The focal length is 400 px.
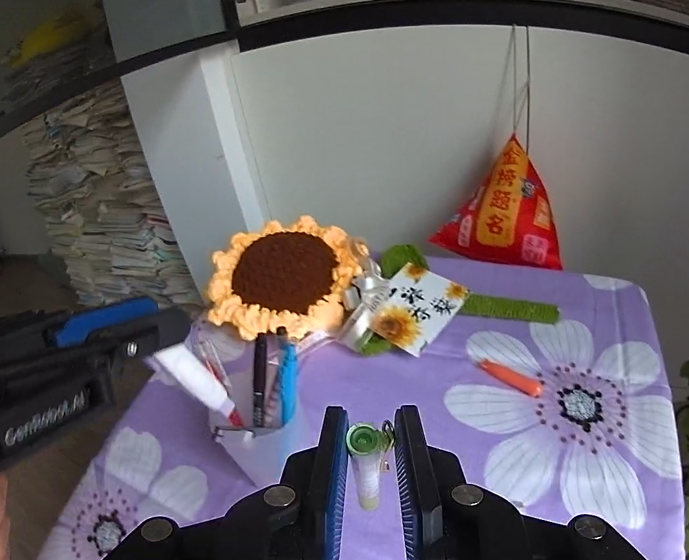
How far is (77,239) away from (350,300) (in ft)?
4.40

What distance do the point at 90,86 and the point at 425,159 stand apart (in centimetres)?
54.6

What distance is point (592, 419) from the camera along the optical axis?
312 mm

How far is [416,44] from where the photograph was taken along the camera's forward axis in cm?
55.6

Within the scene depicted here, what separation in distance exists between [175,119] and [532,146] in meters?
0.66

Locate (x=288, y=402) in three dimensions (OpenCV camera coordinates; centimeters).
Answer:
(-4.0, 8.6, 27.6)

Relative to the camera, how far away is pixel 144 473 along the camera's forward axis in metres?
0.34

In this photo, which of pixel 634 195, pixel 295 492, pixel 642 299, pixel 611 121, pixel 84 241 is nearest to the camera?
pixel 295 492

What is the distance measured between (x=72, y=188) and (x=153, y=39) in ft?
2.47

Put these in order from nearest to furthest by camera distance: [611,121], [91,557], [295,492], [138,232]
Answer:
[295,492], [91,557], [611,121], [138,232]

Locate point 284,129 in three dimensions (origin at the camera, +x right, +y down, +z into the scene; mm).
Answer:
(-116, -289, 730)

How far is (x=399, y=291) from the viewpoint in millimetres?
457

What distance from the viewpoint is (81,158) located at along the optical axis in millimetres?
1018

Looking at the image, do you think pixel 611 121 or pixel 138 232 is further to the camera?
pixel 138 232

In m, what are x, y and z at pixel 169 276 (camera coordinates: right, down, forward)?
(-0.545, -0.018, 1.180)

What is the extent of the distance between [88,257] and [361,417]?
1.40 metres

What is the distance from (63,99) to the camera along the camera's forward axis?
0.39 metres

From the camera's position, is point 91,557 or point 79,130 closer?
point 91,557

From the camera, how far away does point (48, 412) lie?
9.4cm

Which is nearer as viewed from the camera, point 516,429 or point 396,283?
point 516,429

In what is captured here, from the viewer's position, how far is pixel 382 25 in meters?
0.57

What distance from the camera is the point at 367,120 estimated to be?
668mm

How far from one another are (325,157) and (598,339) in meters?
0.56
